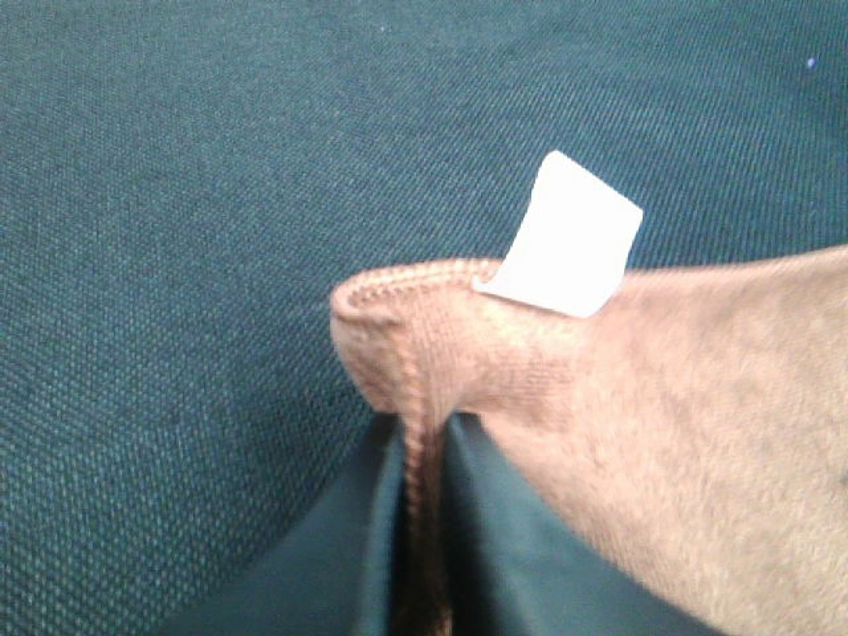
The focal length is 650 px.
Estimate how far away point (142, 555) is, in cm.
14.1
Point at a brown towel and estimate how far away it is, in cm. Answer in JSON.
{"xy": [676, 420], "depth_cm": 15.2}
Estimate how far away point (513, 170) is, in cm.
21.5
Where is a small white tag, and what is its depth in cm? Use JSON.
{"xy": [563, 265], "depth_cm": 17.8}
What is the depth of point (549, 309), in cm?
16.9
